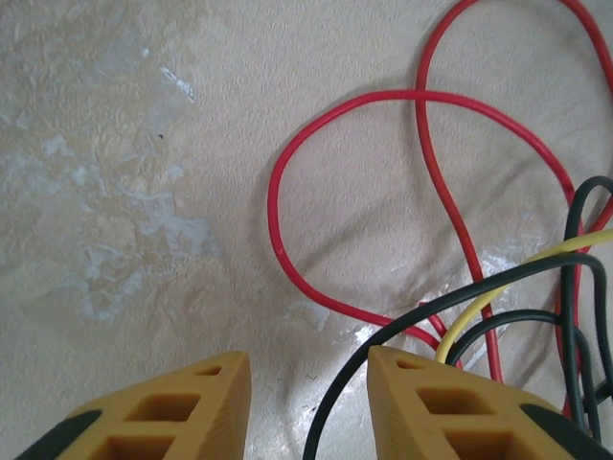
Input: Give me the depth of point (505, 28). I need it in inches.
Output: 5.0 inches or so.
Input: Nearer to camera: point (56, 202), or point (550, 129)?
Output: That would be point (56, 202).
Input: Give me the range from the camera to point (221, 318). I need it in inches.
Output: The depth is 4.4 inches.
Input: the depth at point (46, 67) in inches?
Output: It's 3.9 inches away.
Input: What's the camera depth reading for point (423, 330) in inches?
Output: About 4.9 inches from the camera.
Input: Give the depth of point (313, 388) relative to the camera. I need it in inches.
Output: The camera is 4.6 inches from point (313, 388).
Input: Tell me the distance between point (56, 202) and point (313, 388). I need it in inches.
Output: 3.6 inches
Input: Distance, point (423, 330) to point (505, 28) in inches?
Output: Just about 4.2 inches.
